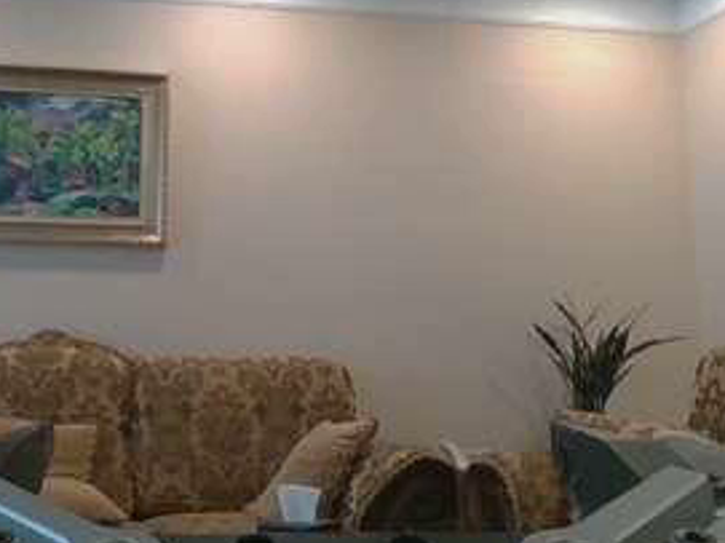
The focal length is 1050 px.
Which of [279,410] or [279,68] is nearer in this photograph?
[279,410]

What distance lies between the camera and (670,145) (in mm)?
4564

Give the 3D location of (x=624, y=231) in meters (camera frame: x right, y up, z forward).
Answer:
(1.065, 0.171, 4.437)

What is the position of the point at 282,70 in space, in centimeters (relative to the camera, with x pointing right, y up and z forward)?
(-31.7, 78.5, 405.5)

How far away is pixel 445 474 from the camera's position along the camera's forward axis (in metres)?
3.050

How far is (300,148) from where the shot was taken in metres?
4.038

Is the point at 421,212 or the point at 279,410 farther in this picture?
the point at 421,212

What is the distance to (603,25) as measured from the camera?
14.864 ft

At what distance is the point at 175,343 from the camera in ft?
12.455

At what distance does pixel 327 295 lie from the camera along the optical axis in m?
3.999

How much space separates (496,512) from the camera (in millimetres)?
2745

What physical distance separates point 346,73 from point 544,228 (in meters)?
1.015

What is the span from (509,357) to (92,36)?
202.9 centimetres

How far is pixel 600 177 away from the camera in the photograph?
4.434 m

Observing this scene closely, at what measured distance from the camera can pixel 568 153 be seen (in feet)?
14.439

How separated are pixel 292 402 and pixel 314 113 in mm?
1172

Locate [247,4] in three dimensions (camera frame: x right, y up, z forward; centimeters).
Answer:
(-45.4, 105.2, 404.5)

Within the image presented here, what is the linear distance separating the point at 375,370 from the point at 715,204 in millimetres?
1569

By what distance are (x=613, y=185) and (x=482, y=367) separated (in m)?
0.971

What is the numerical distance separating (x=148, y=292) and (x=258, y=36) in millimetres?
1097
